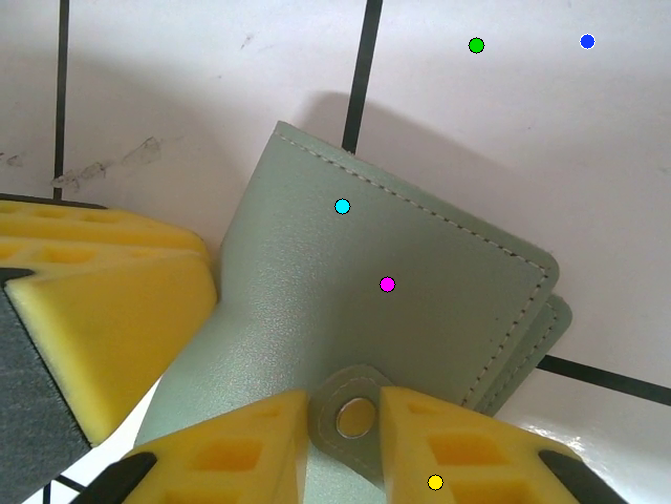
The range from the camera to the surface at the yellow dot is 6 centimeters.
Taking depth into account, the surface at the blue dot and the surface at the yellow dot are 9 centimeters apart.
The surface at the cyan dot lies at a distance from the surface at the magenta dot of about 2 centimeters.
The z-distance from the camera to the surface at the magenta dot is 9 centimeters.
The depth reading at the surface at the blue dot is 9 centimeters.
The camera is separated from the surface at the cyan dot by 9 centimeters.
